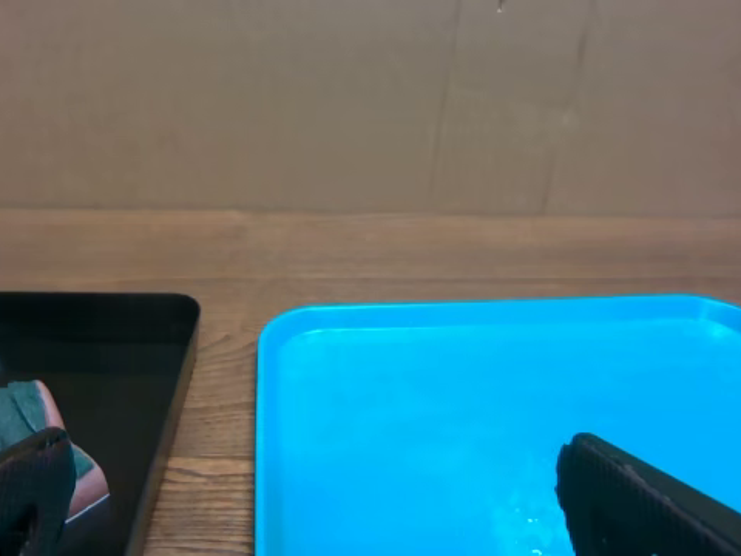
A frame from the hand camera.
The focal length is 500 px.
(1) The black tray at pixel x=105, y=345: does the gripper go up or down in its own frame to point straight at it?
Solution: Down.
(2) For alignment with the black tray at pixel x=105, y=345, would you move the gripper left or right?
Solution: Left.
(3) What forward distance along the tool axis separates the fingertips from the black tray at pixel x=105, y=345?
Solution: 9.6 inches forward.
